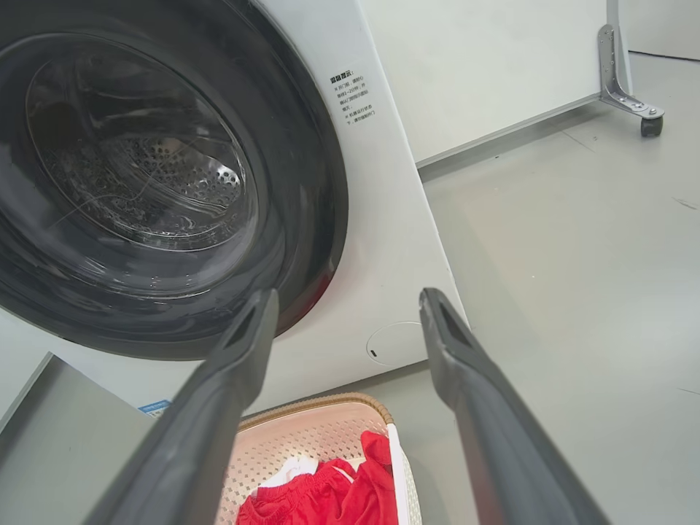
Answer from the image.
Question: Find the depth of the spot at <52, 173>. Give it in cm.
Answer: About 42.1 cm.

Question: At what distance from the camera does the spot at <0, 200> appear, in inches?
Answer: About 16.2 in.

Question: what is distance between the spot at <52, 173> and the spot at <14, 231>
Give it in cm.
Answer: About 8.6 cm.

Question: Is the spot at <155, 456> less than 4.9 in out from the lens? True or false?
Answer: True.

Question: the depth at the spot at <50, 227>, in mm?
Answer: About 447 mm.

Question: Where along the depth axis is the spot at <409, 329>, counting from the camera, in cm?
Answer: About 53.1 cm.

